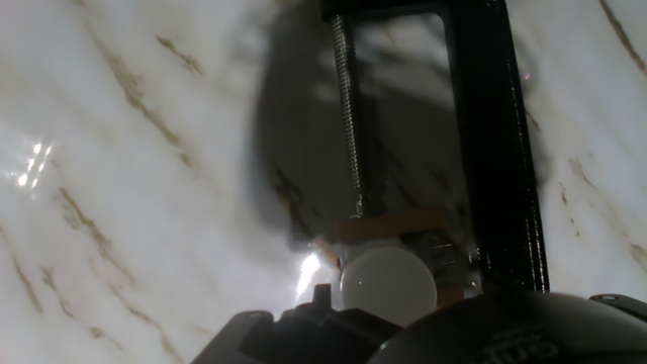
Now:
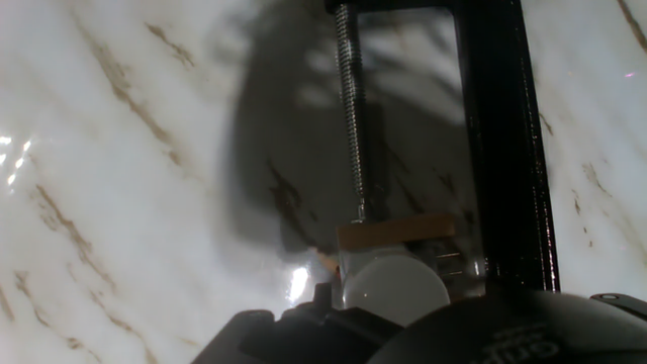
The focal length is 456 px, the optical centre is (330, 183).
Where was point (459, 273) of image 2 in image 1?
[452, 262]
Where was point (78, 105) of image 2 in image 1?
[95, 113]
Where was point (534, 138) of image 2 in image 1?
[521, 134]
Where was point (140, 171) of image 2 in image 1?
[153, 173]
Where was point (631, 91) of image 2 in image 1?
[615, 88]
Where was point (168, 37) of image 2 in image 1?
[177, 49]
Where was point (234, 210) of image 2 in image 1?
[241, 208]
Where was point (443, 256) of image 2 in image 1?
[437, 247]
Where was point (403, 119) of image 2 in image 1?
[398, 120]
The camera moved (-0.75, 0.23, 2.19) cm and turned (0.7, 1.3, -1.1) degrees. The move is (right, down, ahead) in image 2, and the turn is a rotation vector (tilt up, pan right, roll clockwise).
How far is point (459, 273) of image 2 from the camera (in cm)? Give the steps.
Same point in image 1: (452, 262)
Lens distortion: small
With the camera's turn undone = (452, 262) rotated by (-0.7, -1.3, 1.1) degrees = (440, 270)
Disparity in x = 440 - 459 = -19 px
Pixels from centre = 440 - 330 = 110 px
Depth = (focal length × move right - pixels from centre × move ahead) / disparity = (456 × (-0.75) - 110 × 2.19) / (-19) = (-342 - 240.9) / (-19) = -582.9 / (-19) = 30.7 cm
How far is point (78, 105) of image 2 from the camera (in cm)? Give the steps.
Same point in image 1: (95, 113)
Lens distortion: small
With the camera's turn undone = (95, 113) rotated by (-0.7, -1.3, 1.1) degrees = (84, 113)
Disparity in y = 113 - 105 = 8 px, too small to triangulate
Depth by eye ≈ 31.7 cm
